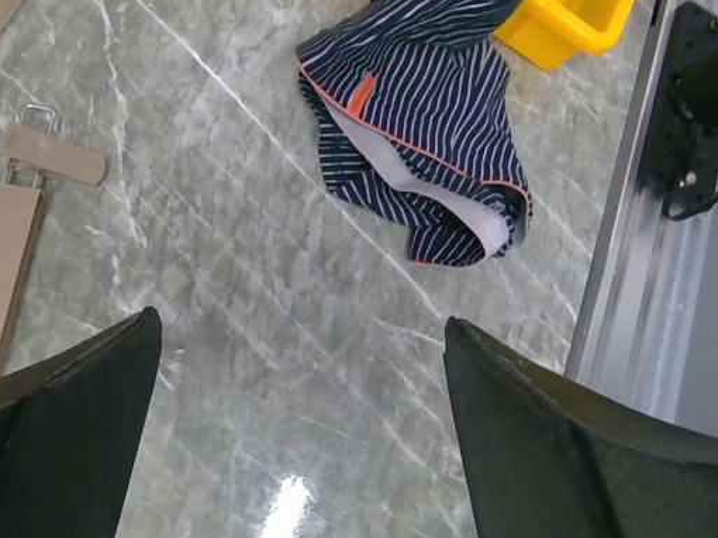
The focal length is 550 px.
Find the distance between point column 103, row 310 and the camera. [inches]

12.4 in or so.

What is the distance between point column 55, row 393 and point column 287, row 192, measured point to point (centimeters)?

Close to 28.7 cm.

